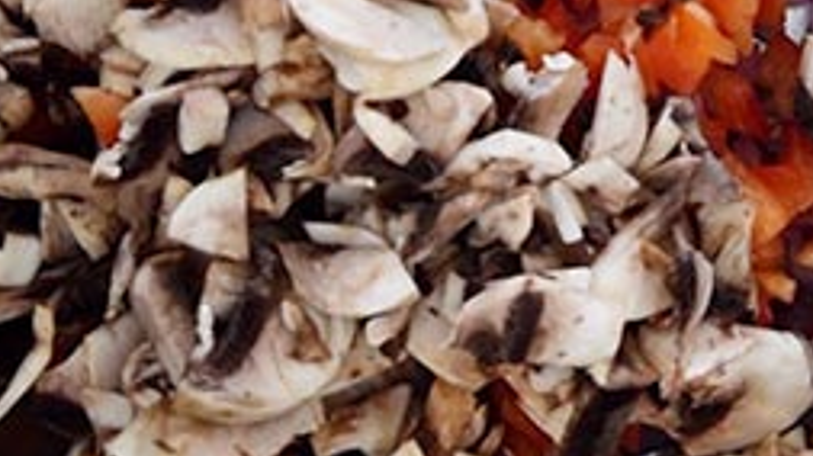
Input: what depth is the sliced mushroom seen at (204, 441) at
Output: 40.7 cm
